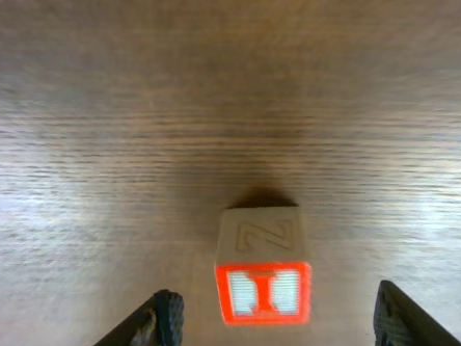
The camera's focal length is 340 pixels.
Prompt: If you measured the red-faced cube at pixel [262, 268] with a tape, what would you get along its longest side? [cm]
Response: 4.2

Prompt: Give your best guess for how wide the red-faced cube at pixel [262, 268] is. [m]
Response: 0.029

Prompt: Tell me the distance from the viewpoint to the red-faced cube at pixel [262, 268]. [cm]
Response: 10.7

